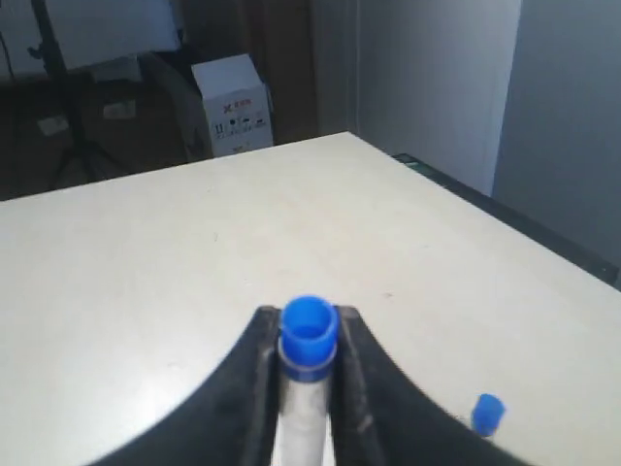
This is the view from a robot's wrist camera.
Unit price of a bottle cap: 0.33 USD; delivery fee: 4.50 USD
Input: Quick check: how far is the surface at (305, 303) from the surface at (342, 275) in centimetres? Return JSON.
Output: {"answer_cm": 38.5}
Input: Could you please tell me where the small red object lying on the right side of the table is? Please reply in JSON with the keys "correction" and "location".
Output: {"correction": "The small object on the right side of the table is blue, not red", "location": "on the pale tabletop, to the right of the gripper"}
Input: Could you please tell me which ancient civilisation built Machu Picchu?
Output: Machu Picchu was built by the Inca civilisation in the fifteenth century.
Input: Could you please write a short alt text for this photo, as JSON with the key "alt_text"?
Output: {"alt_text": "A dark gripper at a pale tabletop with a blue-topped white object between its fingers, and a box in the background"}
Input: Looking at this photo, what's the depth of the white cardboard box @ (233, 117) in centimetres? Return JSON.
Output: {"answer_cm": 151.8}
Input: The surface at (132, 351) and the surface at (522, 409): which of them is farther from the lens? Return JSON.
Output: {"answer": "surface at (132, 351)"}
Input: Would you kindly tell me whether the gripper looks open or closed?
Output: Closed around an object
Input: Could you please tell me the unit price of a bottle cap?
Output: 0.33 USD
